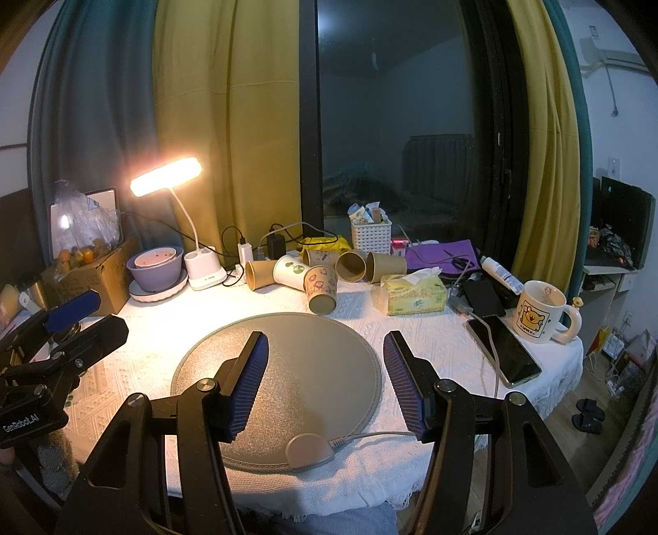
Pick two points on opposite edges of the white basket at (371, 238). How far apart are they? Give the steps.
Physical size: about 10.3 cm
Edges: (351, 237), (390, 238)
Apparent size = sqrt((390 - 351)^2 + (238 - 237)^2) = 39 px
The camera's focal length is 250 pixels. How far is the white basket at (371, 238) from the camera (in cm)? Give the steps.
Depth = focal length * physical size / apparent size = 250 * 10.3 / 39 = 66.0 cm
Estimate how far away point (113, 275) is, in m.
0.447
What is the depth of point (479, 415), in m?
0.062
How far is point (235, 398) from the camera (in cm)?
7.3
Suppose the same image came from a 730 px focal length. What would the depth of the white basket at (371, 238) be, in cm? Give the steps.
Depth = focal length * physical size / apparent size = 730 * 10.3 / 39 = 192.8 cm
